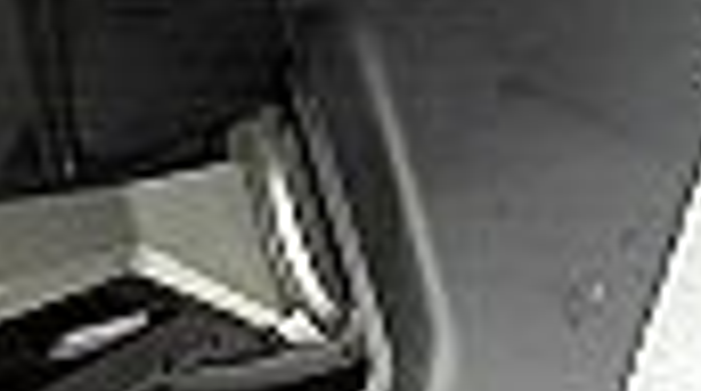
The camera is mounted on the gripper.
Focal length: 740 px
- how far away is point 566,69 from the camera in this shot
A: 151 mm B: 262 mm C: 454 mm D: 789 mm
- C
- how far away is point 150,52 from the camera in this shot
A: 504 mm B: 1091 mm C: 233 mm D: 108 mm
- A
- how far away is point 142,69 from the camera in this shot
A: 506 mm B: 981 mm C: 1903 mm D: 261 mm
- A
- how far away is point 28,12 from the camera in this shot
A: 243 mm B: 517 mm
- B
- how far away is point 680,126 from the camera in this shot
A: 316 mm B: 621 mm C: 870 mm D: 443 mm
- D
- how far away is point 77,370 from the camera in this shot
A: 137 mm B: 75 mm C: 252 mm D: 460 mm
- C
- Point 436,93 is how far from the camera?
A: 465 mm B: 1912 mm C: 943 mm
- A
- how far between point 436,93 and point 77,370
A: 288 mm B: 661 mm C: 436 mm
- A
